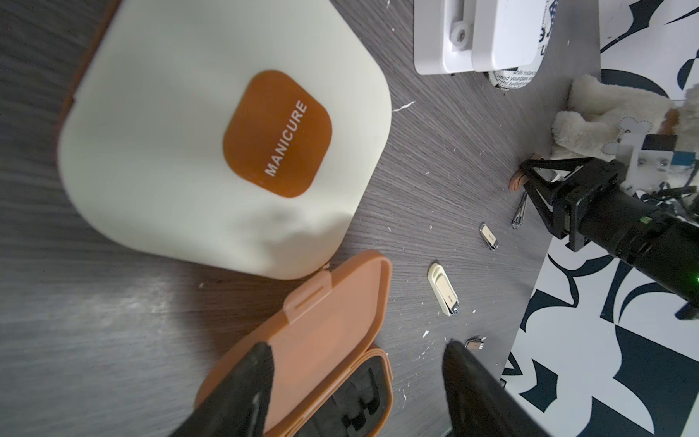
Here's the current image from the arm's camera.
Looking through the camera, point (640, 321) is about 0.564 m away.
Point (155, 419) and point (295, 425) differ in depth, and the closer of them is point (155, 419).
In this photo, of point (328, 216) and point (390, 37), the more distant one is point (390, 37).
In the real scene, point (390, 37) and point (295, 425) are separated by 0.230 m, point to point.
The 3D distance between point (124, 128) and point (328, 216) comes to 0.079 m.
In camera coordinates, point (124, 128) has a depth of 0.071 m.
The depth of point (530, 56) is 0.166 m.
